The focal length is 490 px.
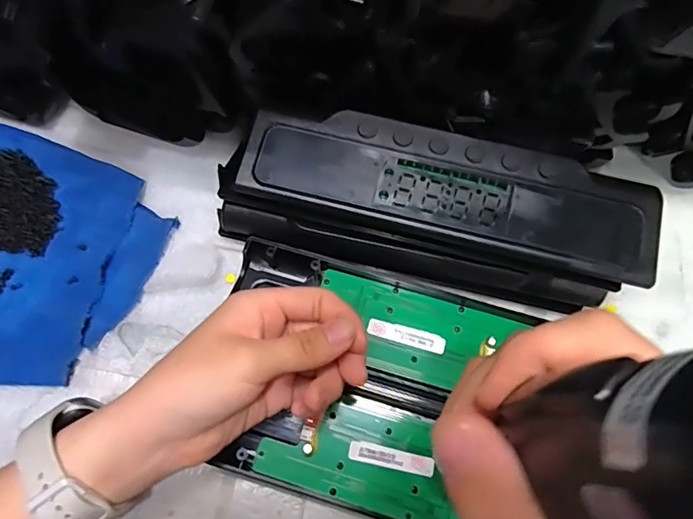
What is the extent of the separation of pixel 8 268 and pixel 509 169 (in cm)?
32.7

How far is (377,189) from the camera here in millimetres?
285

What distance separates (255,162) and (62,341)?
164 mm

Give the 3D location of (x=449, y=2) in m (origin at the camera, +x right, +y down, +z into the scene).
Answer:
(0.054, -0.136, 0.261)

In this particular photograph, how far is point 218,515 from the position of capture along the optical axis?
0.279m

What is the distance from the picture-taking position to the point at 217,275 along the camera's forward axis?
1.092ft

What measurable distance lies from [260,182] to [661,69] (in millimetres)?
239

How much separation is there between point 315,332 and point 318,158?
103 millimetres

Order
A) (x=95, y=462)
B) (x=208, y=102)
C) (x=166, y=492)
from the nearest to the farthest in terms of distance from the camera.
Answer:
(x=95, y=462), (x=166, y=492), (x=208, y=102)

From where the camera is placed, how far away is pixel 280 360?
0.239 meters

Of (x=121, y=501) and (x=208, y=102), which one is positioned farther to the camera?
(x=208, y=102)

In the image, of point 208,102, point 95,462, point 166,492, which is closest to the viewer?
point 95,462

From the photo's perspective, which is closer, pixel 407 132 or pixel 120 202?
pixel 407 132

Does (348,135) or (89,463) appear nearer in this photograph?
(89,463)

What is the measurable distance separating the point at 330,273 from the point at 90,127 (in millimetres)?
225

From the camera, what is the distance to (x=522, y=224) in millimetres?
283

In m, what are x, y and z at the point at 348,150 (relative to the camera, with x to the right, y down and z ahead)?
(0.001, -0.064, 0.291)

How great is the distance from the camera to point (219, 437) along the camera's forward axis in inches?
9.95

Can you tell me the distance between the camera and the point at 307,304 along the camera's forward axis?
273 millimetres

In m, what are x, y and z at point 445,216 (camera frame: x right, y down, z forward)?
(0.057, -0.025, 0.284)

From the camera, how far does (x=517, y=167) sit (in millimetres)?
292

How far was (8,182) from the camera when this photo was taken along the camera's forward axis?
1.111 feet

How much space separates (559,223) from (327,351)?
0.152m
